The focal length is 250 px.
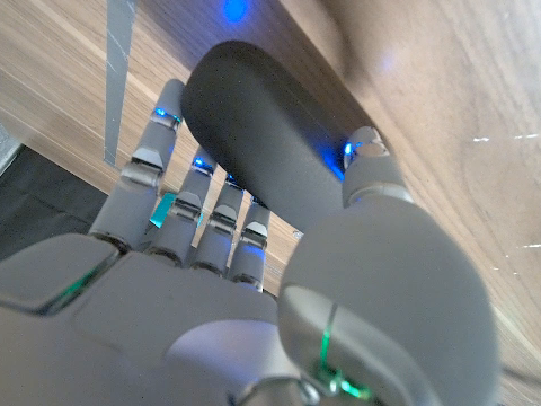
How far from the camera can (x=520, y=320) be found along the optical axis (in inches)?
12.43

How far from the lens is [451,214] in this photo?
20.8cm

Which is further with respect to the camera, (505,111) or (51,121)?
(51,121)

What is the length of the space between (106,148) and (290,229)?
0.296 m

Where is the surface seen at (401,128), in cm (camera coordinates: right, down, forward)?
(7.9, -4.2, 16.1)

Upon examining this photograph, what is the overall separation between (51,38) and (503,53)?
1.030ft

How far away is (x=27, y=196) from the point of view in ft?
1.967

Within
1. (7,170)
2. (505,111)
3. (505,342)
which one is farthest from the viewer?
(7,170)

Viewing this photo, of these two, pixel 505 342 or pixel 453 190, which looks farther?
pixel 505 342

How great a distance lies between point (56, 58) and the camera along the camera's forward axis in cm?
22.5

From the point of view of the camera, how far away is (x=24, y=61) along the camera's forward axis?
25.0cm

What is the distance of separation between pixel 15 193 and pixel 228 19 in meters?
0.774

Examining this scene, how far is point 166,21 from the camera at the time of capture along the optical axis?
15.6 cm

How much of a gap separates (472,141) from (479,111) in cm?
2.0

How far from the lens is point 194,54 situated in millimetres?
168

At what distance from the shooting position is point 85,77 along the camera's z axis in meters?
0.234

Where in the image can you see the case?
(260, 152)

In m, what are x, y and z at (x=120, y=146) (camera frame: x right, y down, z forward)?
(-0.211, -0.074, 0.334)
